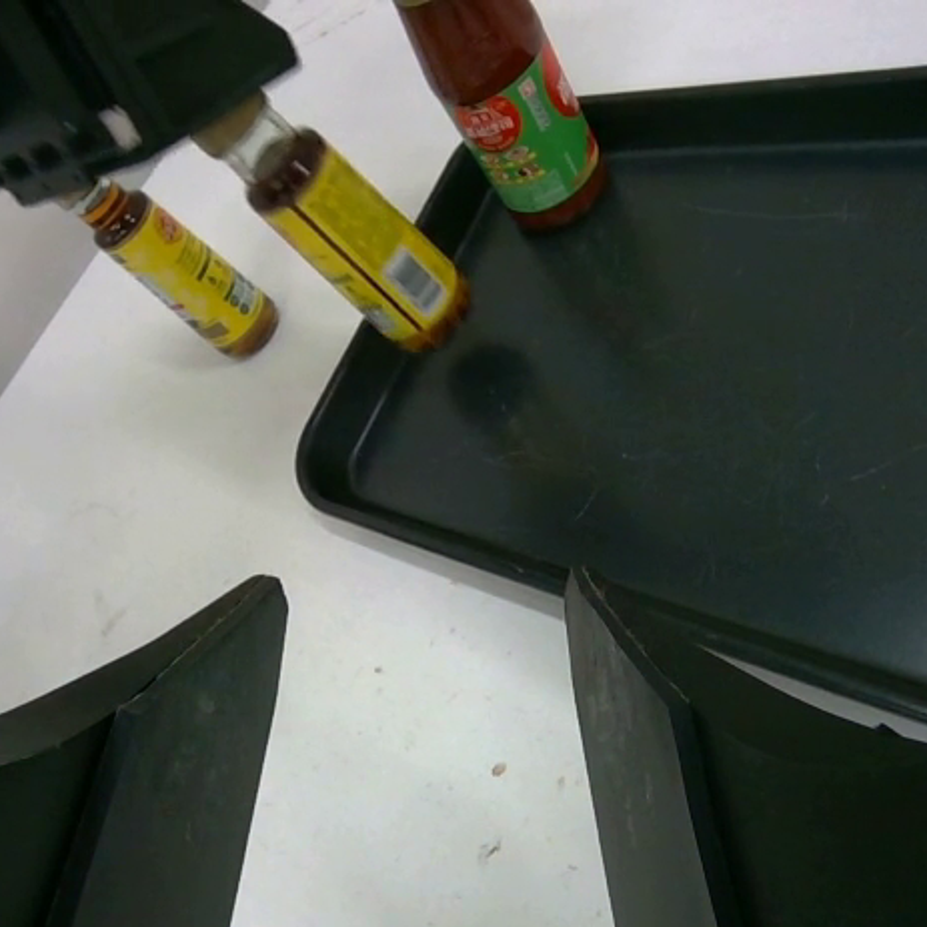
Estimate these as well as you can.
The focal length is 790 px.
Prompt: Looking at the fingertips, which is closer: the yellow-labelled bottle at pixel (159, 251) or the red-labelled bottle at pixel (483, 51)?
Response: the red-labelled bottle

